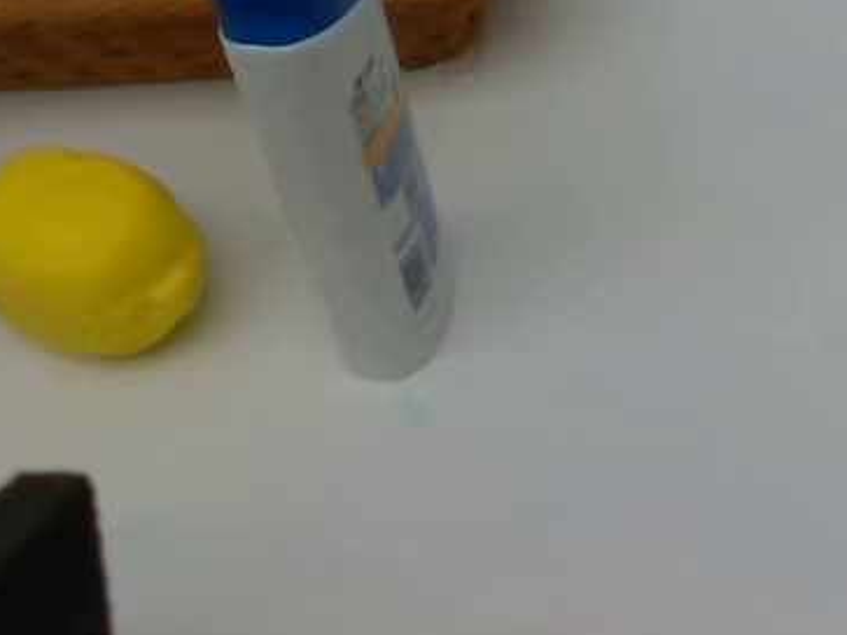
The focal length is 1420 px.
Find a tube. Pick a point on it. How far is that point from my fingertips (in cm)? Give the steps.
Where the fingertips would meet: at (582, 522), depth ~ 12.0 cm
Tube: at (327, 131), depth ~ 37.9 cm
Forward = object depth - fingertip depth = 37.9 - 12.0 = 25.9 cm
Right of the fingertips ~ -6.3 cm
Down from the fingertips ~ -4.0 cm
Straight-line distance = sqrt(forward**2 + right**2 + down**2) = sqrt(25.9**2 + (-6.3)**2 + (-4.0)**2) = 27.0 cm
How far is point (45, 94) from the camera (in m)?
0.569
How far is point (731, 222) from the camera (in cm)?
49.7
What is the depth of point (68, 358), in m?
0.478
